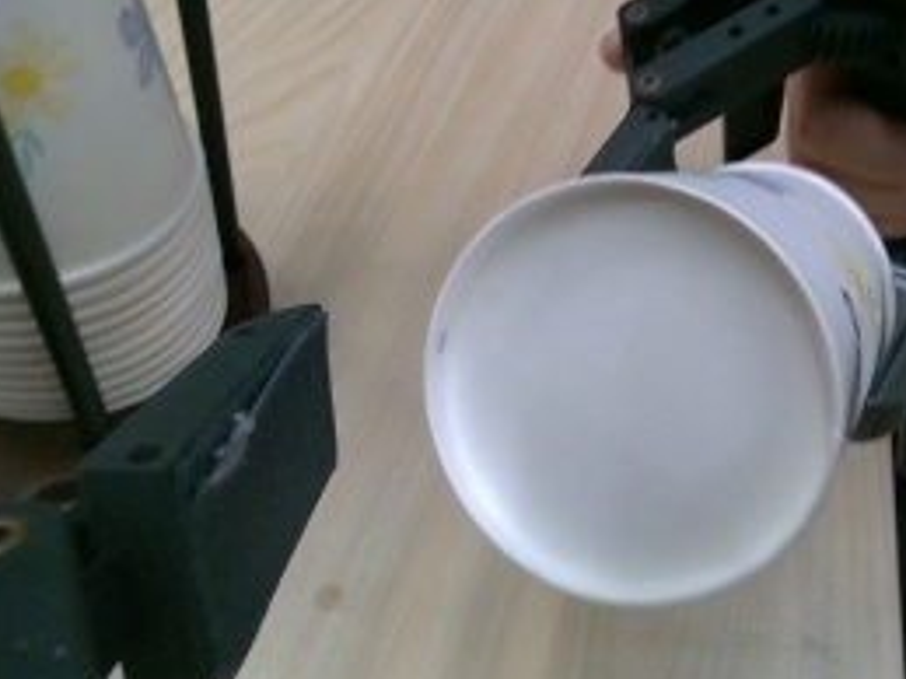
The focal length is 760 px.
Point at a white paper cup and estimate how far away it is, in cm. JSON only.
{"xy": [655, 337], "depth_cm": 9.3}
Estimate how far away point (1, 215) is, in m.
0.124
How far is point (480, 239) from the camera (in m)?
0.099
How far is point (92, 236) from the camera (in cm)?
15.2
